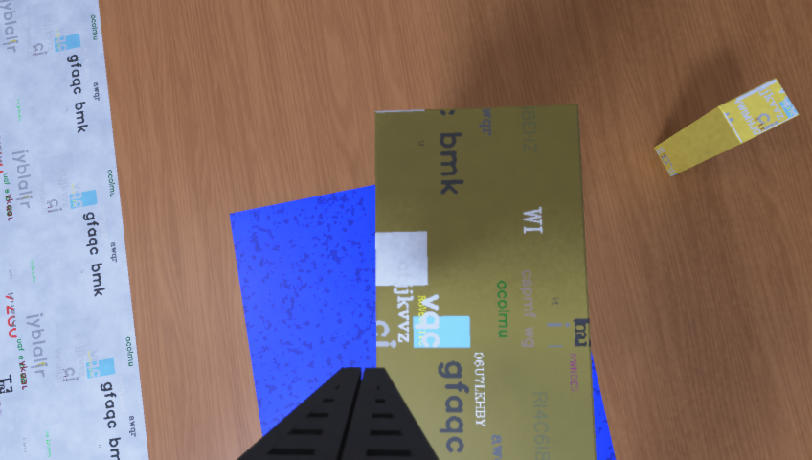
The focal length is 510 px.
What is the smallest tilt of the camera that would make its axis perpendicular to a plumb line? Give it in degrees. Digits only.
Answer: 83
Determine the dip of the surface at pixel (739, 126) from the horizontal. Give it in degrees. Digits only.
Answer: 1
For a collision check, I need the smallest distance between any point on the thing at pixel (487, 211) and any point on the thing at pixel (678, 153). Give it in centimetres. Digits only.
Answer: 12
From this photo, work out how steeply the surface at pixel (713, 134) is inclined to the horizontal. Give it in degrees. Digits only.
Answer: 90
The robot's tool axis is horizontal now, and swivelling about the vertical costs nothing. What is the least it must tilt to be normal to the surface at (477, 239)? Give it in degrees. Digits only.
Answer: 90
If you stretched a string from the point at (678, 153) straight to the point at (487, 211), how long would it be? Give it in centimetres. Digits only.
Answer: 24
